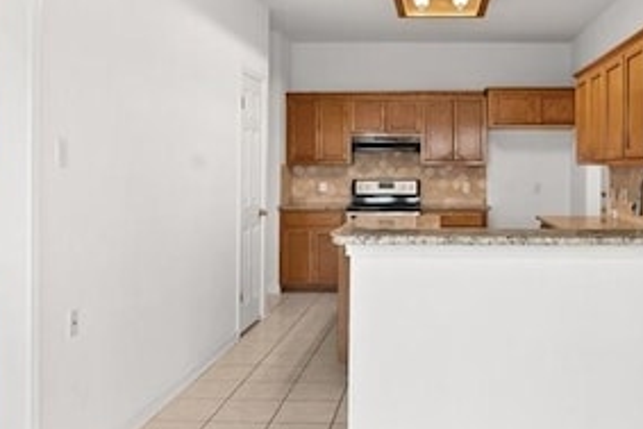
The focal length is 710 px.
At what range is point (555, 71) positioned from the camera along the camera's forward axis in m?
7.32

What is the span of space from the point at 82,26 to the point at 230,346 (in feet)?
9.14

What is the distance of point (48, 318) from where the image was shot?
9.48 feet

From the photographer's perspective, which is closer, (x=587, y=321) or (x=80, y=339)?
(x=587, y=321)

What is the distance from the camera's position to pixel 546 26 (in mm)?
6456

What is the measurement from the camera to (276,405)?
4.01 m

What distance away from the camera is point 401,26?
6700 millimetres

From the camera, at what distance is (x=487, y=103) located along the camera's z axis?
23.5ft

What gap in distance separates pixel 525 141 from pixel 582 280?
5.13 m

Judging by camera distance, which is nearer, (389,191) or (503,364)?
(503,364)

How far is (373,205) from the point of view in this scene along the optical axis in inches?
295

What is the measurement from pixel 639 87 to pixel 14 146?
3.19 meters

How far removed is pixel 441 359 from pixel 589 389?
21.6 inches

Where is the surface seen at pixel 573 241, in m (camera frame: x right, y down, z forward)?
(0.90, 0.10, 2.47)

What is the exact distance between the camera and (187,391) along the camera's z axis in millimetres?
4298

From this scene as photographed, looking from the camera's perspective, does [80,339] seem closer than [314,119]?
Yes

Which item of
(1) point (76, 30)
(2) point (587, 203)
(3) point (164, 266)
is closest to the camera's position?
(1) point (76, 30)

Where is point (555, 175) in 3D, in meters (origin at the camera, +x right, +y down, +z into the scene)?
(2.51, -0.41, 7.37)

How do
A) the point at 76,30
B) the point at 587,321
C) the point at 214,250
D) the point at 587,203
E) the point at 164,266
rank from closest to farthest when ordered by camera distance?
1. the point at 587,321
2. the point at 76,30
3. the point at 164,266
4. the point at 214,250
5. the point at 587,203

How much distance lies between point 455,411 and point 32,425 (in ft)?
5.03

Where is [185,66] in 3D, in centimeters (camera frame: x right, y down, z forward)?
(-77, -87, 426)

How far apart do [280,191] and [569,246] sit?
5.16m

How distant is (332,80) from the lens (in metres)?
7.66
